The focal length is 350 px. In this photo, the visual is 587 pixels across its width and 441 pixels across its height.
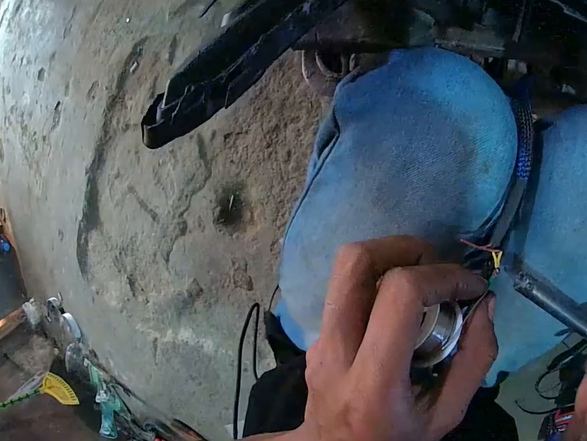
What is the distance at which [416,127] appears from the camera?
0.488ft

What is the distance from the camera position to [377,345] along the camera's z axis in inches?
4.87

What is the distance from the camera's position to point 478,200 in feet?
0.501

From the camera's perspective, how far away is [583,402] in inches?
8.18

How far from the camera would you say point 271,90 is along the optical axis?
0.638m

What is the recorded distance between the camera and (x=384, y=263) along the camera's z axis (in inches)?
5.50

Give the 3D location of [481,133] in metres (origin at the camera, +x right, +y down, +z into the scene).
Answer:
(0.085, -0.041, 0.140)

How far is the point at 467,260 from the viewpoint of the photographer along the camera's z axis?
0.530 feet

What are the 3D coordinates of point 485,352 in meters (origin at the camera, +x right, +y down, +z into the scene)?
(0.088, 0.065, 0.139)

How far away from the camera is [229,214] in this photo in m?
0.724

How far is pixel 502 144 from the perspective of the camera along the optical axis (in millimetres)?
141
